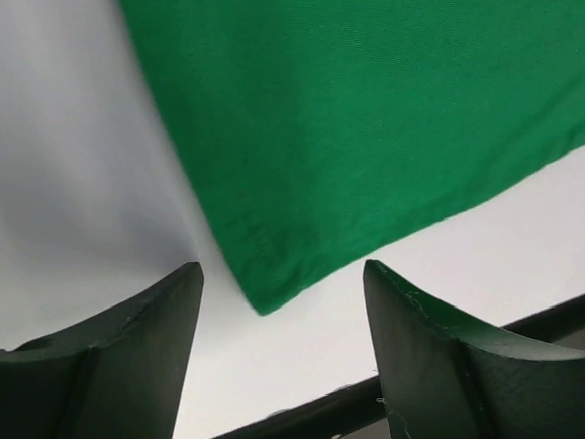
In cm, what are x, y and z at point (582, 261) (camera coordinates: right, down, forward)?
(20.8, 3.0, 28.5)

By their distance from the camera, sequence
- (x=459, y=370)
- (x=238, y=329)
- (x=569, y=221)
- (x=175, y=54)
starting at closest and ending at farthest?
(x=459, y=370), (x=175, y=54), (x=238, y=329), (x=569, y=221)

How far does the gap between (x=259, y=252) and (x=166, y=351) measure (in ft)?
0.198

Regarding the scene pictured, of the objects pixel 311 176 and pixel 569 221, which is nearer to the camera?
pixel 311 176

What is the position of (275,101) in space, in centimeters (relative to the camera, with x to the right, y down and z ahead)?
(-0.6, -4.1, 13.8)

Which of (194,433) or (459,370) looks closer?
(459,370)

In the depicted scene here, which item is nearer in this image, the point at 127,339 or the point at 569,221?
the point at 127,339

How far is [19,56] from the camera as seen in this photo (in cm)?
10.3

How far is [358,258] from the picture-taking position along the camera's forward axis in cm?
18.5

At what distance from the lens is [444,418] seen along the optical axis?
0.250 feet

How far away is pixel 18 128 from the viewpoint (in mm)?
109

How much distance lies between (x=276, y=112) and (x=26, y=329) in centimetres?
11.3

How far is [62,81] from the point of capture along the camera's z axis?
0.359 ft

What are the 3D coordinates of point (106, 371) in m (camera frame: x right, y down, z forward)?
(-0.034, 0.028, 0.071)

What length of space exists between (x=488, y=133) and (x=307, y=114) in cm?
9.8

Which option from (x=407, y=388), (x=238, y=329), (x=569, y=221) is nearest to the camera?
(x=407, y=388)

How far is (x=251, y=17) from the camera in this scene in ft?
0.408

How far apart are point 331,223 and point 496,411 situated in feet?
0.379

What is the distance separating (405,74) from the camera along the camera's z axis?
15.6 cm

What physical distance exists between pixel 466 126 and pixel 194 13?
0.418 feet

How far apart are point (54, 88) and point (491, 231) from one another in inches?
8.59

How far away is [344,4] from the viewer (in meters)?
0.136

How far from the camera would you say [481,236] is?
0.222m
